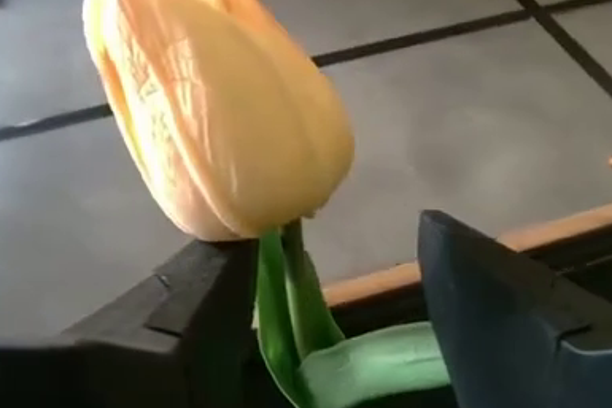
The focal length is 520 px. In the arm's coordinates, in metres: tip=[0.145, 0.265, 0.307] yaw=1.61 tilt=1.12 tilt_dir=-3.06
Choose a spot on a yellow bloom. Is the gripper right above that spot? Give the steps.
Yellow bloom: pixel (218, 96)
Spot straight below the gripper: (345, 237)
Gap right in the image ~ -0.021 m
Gap up in the image ~ 0.009 m
Image right, in the arm's axes = (cos(yaw), sin(yaw)) = (cos(1.61), sin(1.61)) = (-0.039, 0.999)
Image up, in the arm's axes = (-sin(yaw), cos(yaw)) = (-0.999, -0.039)
Move = gap right * image right + gap up * image up = -0.021 * (-0.039, 0.999) + 0.009 * (-0.999, -0.039) = (-0.008, -0.021) m
Goal = tip + move = (0.145, 0.265) + (-0.008, -0.021) = (0.137, 0.244) m
Length of the move = sqrt((-0.008)**2 + (-0.021)**2) = 0.022 m
Lined up (within 0.02 m)? 0.022 >= 0.02, so no
